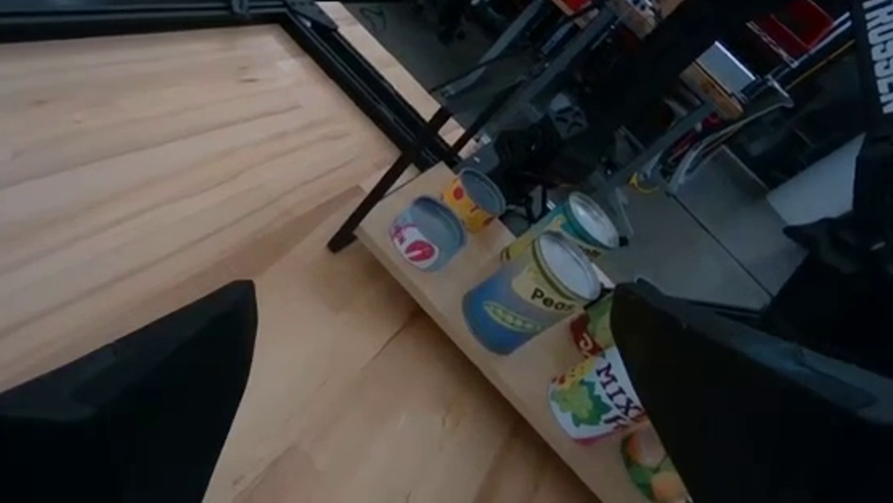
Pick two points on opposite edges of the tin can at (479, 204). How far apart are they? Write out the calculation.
True size ≈ 5.9 cm
Endpoints: (456, 177), (492, 220)
Size in the image = √((492 − 456)² + (220 − 177)²) = 56 px
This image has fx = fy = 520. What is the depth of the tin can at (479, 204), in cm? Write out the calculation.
Depth = focal length × true size ÷ size in the image = 520 × 5.9 ÷ 56 = 54.8 cm
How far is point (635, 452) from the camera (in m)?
0.463
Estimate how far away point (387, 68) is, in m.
0.786
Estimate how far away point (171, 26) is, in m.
0.548
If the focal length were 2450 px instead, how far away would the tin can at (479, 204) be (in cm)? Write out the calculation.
Depth = focal length × true size ÷ size in the image = 2450 × 5.9 ÷ 56 = 258.1 cm
